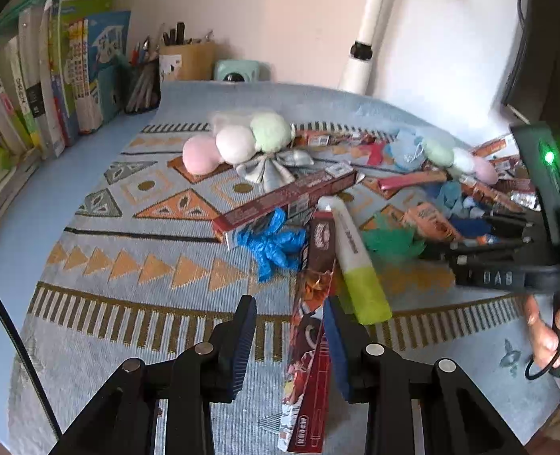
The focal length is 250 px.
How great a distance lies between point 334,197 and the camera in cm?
20.7

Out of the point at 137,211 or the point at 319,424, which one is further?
the point at 137,211

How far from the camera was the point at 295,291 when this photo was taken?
154 millimetres

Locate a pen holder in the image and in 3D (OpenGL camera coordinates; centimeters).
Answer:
[187, 60], at (-13.7, 24.9, -28.4)

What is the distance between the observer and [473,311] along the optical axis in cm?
15.3

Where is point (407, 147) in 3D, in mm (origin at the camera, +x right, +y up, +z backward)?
(169, 109, -285)

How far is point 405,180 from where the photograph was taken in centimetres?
24.9

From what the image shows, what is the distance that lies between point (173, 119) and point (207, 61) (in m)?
0.112

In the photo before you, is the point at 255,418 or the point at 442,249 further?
the point at 442,249

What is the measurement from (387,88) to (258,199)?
41.0 cm

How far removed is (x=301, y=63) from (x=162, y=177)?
1.074 feet

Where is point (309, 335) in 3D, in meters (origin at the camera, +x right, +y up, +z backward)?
(0.015, -0.056, -0.119)

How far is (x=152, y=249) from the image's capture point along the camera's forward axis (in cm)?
16.2

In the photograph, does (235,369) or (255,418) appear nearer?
(235,369)

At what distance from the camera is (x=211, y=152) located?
8.51 inches

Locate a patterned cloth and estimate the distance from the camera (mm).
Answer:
(139, 277), 145 mm

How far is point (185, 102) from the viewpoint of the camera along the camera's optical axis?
32.2cm

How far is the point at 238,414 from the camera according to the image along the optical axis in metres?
0.098

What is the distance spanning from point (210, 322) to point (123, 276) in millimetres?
72
